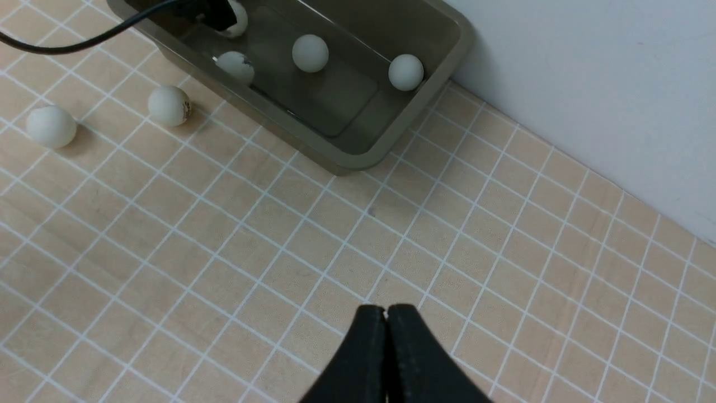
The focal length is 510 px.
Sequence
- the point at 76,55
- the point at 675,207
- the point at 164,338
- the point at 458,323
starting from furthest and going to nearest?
the point at 675,207, the point at 76,55, the point at 458,323, the point at 164,338

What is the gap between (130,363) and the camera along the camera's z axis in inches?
17.02

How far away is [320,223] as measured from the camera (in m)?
0.51

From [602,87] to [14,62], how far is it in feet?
1.96

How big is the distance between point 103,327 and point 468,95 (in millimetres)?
454

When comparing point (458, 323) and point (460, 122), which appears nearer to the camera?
point (458, 323)

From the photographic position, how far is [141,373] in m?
0.43

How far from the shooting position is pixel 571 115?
1.825 ft

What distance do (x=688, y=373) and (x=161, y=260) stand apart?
536 millimetres

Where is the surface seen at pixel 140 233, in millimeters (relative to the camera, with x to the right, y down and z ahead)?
(-214, 22, 476)

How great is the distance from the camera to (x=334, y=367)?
87 millimetres

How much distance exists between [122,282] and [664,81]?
52.4 cm

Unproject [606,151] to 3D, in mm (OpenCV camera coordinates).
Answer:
(265, -66, 570)

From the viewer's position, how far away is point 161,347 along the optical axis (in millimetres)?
441

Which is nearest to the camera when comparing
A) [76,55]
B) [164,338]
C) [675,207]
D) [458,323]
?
[164,338]

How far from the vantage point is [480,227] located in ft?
1.78

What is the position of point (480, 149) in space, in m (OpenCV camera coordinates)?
(0.128, -0.070, 0.582)

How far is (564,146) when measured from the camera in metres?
0.60

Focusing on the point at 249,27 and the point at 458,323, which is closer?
the point at 458,323

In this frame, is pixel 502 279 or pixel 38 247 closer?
pixel 38 247

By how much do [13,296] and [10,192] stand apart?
0.10m

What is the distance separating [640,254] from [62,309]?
581mm

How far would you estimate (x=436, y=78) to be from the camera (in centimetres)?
49.3
